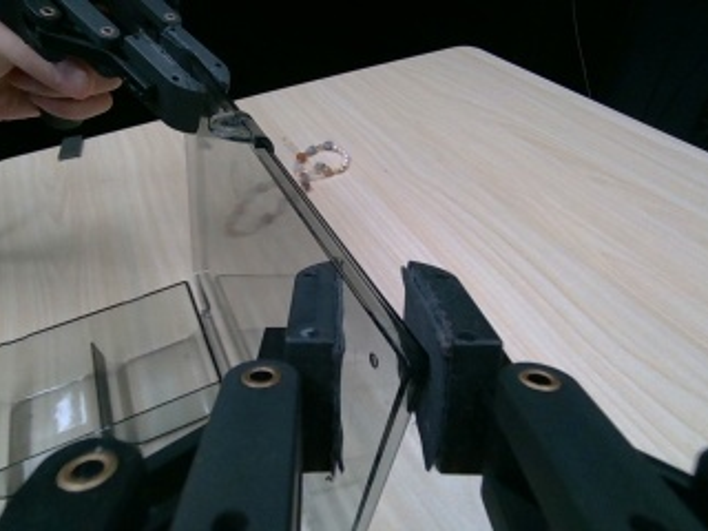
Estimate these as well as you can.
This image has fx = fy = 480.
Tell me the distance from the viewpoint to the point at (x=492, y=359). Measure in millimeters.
around 71 millimeters
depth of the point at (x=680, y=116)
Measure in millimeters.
around 1254 millimeters
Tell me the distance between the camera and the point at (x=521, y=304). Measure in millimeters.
around 312 millimeters
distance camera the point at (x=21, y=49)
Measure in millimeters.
around 199 millimeters
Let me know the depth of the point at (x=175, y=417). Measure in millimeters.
around 228 millimeters
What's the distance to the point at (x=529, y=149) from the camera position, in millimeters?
around 452 millimeters
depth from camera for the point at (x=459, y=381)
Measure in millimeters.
around 71 millimeters
